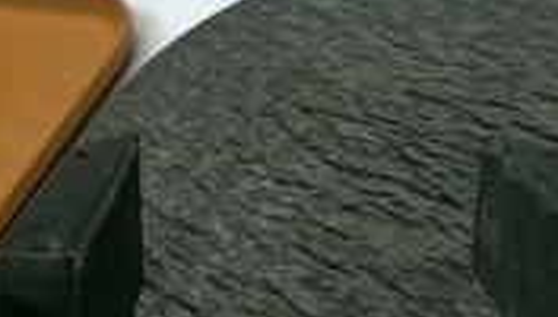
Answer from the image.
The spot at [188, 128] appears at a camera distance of 219 millimetres.
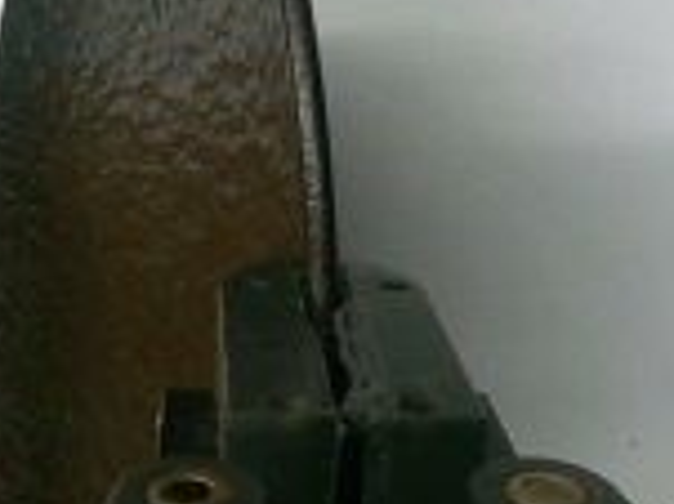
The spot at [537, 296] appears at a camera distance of 210 millimetres.
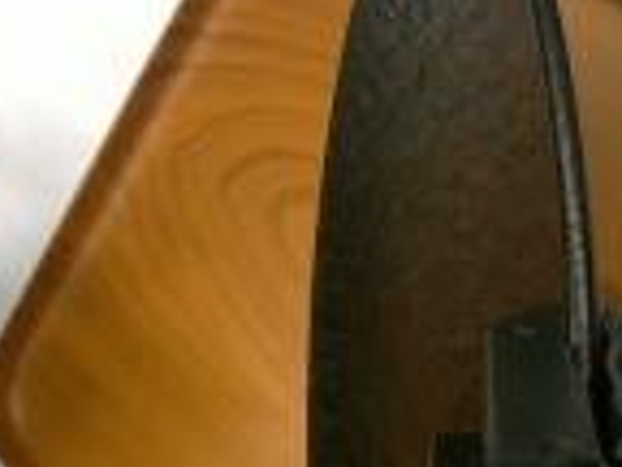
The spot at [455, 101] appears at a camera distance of 168 millimetres.
